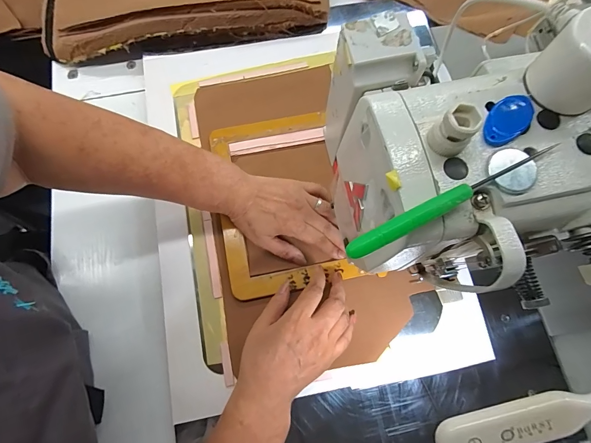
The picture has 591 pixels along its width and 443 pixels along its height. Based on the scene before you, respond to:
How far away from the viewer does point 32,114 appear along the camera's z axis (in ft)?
0.829

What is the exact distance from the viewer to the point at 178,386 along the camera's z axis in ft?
1.231

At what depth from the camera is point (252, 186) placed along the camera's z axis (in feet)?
1.254

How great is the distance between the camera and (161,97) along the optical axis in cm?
50.6

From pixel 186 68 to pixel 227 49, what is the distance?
0.072 metres

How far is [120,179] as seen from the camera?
0.307m

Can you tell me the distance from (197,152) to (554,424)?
0.371 m

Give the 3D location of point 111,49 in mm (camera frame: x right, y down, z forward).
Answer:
(-281, -264, 485)

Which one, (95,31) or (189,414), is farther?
(95,31)

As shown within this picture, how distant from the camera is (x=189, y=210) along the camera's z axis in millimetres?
421

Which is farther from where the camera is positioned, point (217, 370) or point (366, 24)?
point (217, 370)

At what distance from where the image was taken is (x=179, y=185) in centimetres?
33.5

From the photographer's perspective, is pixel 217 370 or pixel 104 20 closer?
pixel 217 370

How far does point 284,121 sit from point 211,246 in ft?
0.670

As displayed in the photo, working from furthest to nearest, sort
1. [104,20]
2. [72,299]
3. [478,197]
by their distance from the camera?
[104,20] → [72,299] → [478,197]

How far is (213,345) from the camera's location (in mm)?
377

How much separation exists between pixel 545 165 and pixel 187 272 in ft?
1.254

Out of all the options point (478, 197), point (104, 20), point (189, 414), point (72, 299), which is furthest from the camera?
point (104, 20)

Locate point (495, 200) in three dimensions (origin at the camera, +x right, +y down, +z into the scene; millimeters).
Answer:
(101, -11, 160)

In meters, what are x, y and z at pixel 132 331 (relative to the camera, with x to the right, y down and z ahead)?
(-0.206, 0.139, 0.402)

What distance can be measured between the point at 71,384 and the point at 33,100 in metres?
0.223

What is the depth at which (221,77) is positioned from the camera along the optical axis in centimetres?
47.5

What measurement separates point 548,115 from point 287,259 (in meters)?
0.289
